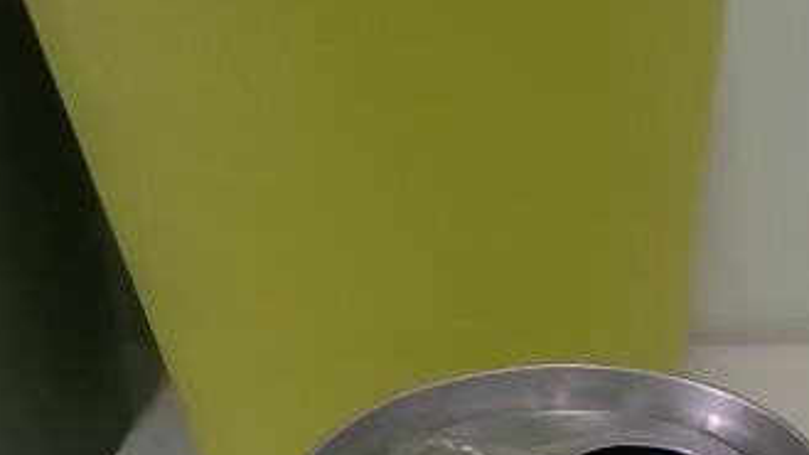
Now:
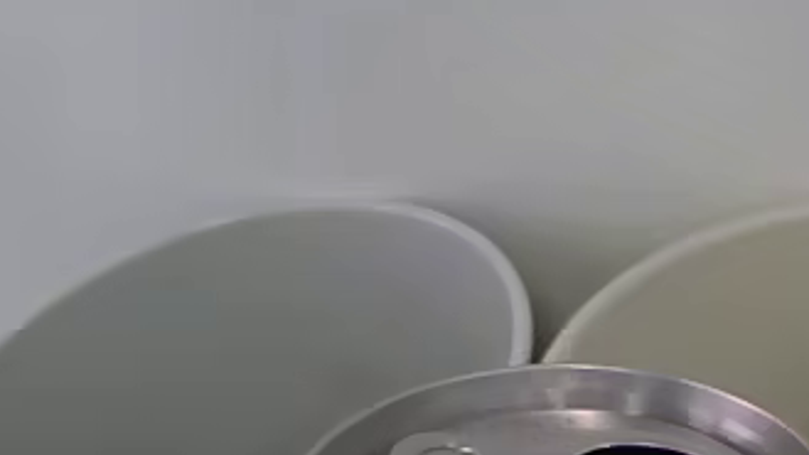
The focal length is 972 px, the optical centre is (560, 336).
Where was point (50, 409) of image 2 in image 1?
out of view
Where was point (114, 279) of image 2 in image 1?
out of view
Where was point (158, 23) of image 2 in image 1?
out of view
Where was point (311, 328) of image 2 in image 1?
out of view
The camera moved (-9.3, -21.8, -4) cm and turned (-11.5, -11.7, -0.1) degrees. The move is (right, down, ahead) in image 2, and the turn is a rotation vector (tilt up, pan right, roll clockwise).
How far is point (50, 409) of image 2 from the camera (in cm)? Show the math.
Same point in image 1: out of view, so can't triangulate
Estimated depth ≈ 35.9 cm
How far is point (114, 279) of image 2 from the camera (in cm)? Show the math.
Same point in image 1: out of view, so can't triangulate
Estimated depth ≈ 37.7 cm
